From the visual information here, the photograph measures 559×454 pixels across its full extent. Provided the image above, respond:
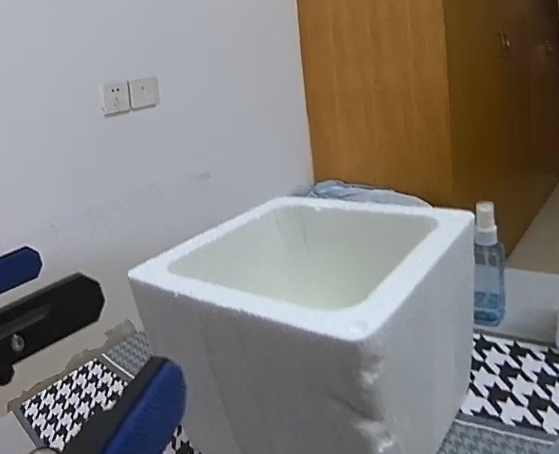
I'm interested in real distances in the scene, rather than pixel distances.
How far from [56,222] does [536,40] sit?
2.66 metres

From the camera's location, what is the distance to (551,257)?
2.07 metres

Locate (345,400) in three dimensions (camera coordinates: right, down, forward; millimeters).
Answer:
(29, 82, 207)

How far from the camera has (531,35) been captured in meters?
2.19

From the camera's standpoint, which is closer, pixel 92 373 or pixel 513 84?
pixel 92 373

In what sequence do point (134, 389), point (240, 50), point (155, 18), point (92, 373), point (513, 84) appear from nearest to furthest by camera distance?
point (134, 389), point (92, 373), point (155, 18), point (240, 50), point (513, 84)

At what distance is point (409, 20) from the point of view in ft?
4.48

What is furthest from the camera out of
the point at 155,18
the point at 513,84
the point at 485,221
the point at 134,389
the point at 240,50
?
the point at 513,84

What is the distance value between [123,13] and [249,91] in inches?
21.20

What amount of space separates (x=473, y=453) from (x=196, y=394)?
203mm

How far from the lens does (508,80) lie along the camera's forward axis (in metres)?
1.87

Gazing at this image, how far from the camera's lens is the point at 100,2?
1.09m

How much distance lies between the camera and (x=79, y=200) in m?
1.15

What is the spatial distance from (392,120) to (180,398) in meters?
1.54

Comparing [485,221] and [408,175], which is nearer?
[485,221]

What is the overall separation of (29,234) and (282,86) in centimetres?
102.6

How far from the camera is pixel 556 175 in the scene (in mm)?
3126

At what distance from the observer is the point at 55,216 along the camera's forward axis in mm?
1107

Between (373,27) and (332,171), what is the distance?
0.58 m

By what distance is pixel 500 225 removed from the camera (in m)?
1.98

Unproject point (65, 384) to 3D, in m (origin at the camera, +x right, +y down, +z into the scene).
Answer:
(-0.248, 0.171, 0.459)

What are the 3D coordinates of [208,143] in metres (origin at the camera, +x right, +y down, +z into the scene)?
(-0.232, -0.264, 1.447)

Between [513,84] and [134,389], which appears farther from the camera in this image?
[513,84]
